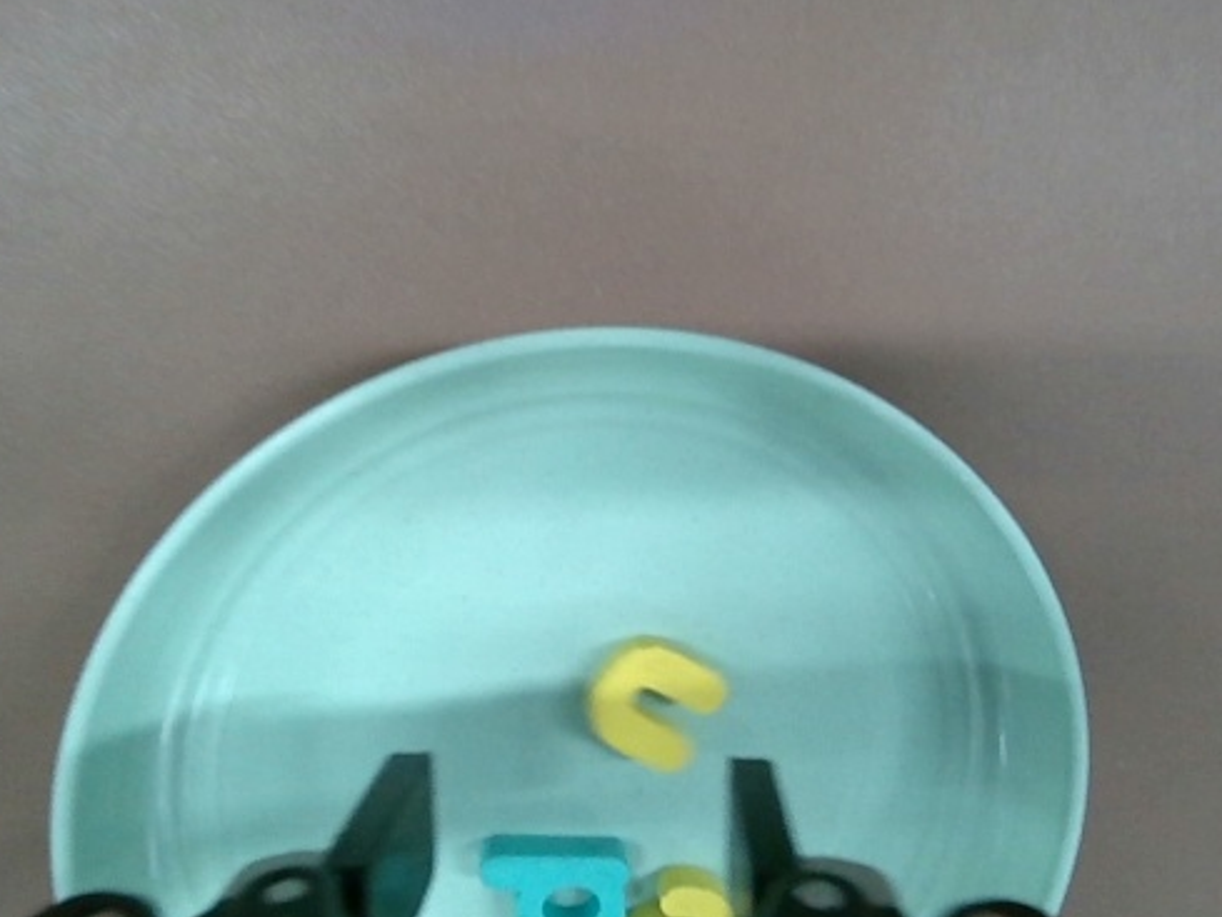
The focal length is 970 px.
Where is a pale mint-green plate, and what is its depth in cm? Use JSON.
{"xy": [411, 578], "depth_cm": 19.1}
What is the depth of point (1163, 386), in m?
0.213
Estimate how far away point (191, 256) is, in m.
0.177
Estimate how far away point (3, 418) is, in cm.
17.8
